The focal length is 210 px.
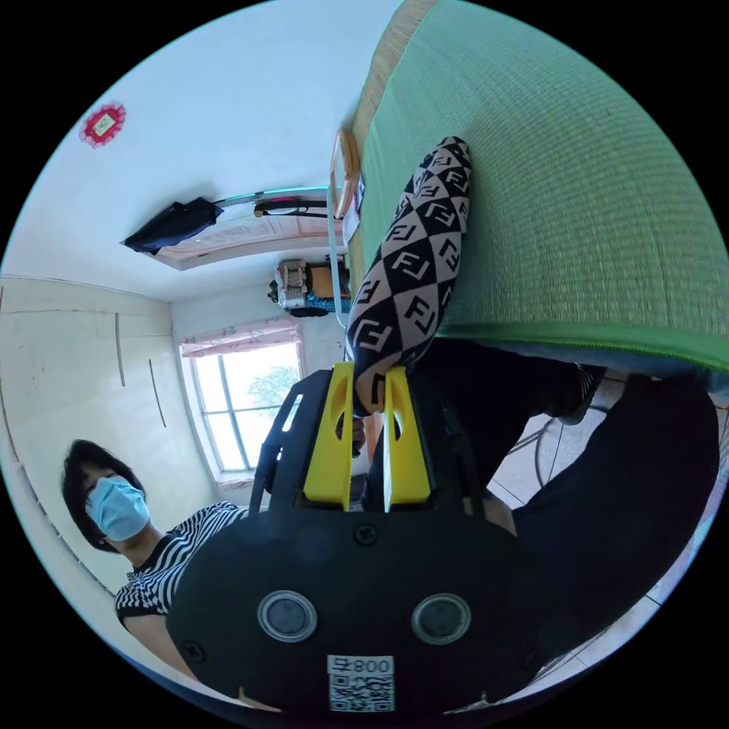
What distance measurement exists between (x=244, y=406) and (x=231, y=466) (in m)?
1.749

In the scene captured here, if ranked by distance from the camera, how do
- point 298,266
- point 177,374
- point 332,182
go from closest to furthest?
1. point 332,182
2. point 298,266
3. point 177,374

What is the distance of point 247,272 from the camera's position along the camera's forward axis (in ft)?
9.457

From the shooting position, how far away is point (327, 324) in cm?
392.4

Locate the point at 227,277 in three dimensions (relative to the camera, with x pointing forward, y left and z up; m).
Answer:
(2.844, 2.311, 1.516)

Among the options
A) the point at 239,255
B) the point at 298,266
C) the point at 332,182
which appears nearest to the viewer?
the point at 332,182

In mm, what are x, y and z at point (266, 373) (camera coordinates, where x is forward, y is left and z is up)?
(4126, 2128, -73)

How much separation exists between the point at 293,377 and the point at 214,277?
239.7cm

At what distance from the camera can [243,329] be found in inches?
140.22

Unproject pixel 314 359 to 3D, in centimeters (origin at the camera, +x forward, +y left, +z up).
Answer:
(405.7, 106.5, 21.2)

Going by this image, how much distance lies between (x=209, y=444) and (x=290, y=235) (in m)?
4.797

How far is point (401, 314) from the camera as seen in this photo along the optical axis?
0.108 metres

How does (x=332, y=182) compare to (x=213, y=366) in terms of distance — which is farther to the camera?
(x=213, y=366)

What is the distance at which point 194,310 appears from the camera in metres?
3.250

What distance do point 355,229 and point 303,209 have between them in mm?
884

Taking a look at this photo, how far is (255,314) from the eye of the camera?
140.66 inches

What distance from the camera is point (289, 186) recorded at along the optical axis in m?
1.240

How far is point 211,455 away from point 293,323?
374.2 centimetres

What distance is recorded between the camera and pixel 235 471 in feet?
14.239

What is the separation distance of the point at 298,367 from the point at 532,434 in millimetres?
3936

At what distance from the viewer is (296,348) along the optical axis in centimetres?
399.3

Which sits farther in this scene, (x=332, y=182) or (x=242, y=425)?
(x=242, y=425)

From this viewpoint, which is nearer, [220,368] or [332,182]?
[332,182]
